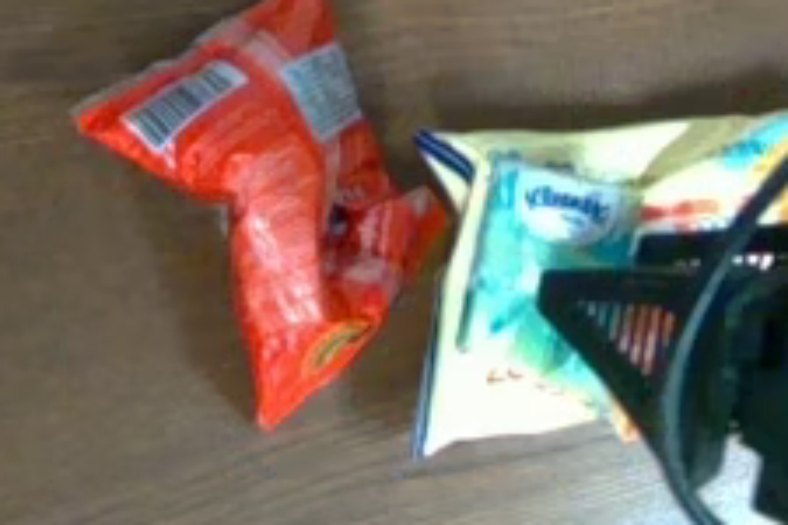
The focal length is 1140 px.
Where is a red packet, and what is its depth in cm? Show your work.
Position in the image: (232, 120)
Opposite edges: (194, 44), (370, 331)
Size in the image = √((370 - 194)² + (331 - 44)²) = 337 px
Actual size ≈ 12.5 cm
Depth = focal length × actual size / size in the image = 1140 × 12.5 / 337 = 42.3 cm
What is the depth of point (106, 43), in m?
0.452
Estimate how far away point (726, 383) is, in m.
0.333
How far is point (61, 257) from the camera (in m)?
0.434
